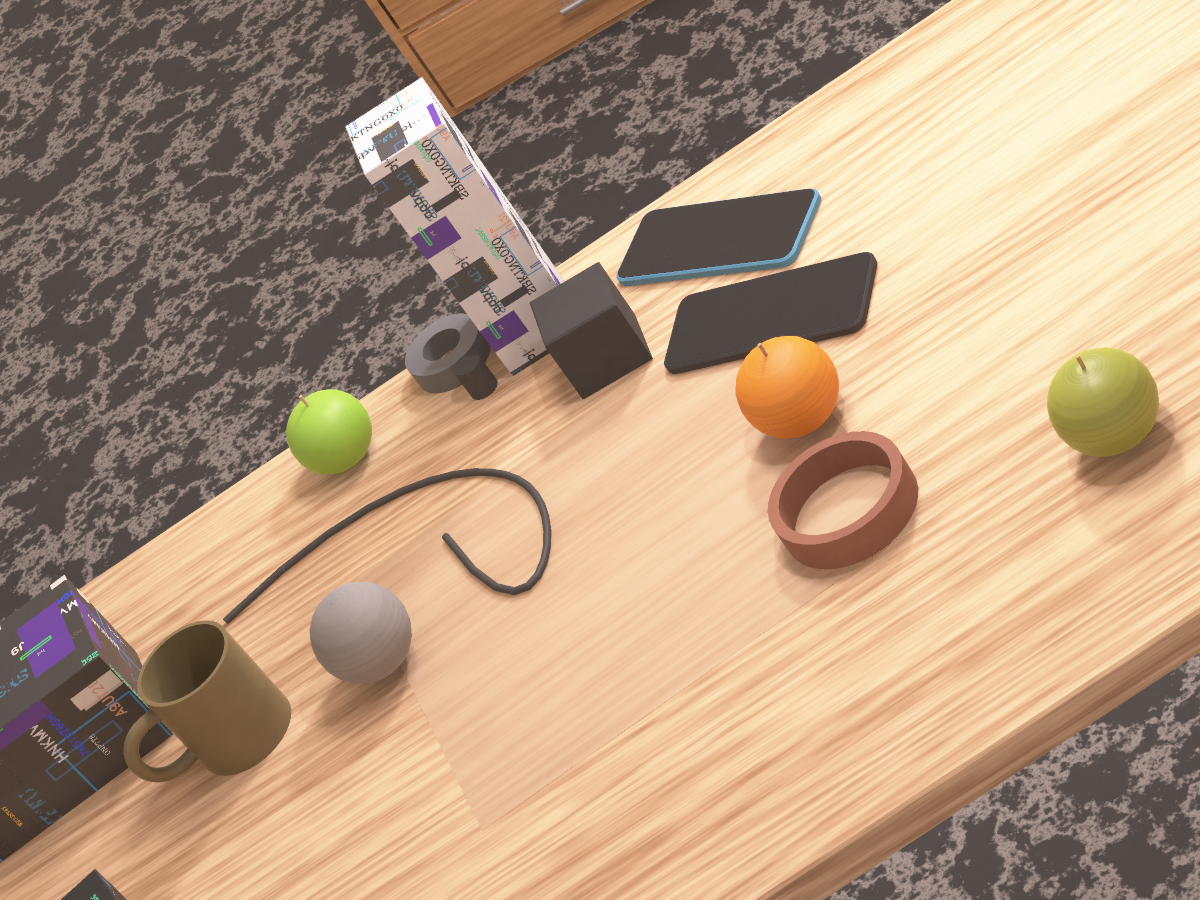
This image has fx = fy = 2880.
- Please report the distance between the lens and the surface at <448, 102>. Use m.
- 3.99 m
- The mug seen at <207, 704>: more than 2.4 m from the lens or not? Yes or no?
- no
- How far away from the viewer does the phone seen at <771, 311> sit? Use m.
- 1.95 m
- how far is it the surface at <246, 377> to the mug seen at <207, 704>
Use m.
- 1.97 m
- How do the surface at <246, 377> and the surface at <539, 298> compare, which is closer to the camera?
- the surface at <539, 298>
